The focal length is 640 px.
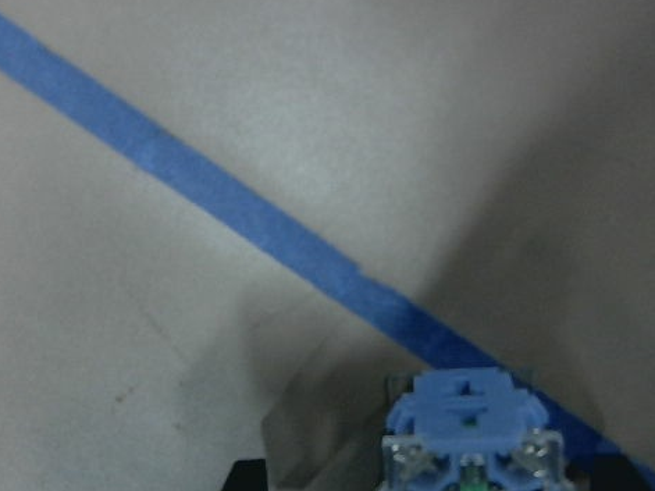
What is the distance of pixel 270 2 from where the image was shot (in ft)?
0.406

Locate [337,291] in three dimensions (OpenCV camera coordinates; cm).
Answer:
(0.2, 1.0, 13.9)

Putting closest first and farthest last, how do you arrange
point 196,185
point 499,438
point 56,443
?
point 499,438, point 196,185, point 56,443

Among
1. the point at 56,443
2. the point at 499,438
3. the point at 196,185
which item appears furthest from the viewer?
the point at 56,443

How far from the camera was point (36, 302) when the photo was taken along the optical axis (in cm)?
14.9

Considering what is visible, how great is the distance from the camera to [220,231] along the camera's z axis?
0.139 metres

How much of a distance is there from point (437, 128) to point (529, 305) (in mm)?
43

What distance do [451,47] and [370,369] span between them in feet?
0.231

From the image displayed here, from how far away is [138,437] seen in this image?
15.7 centimetres

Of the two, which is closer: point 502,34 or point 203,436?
point 502,34

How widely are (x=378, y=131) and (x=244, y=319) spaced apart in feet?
0.167

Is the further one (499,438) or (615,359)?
(615,359)

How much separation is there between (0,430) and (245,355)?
6.5 cm

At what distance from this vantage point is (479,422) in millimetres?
120

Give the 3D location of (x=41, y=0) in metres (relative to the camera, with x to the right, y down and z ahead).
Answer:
(-0.055, -0.047, 0.129)

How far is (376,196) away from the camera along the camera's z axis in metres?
0.132

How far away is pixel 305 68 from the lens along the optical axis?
127 mm

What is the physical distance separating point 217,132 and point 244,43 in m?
0.018

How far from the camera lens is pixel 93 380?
0.504ft

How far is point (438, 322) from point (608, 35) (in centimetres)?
6.6

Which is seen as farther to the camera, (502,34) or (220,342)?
(220,342)

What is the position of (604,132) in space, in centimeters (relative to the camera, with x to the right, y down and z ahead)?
(5.4, -2.2, 12.3)

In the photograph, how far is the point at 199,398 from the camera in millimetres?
152
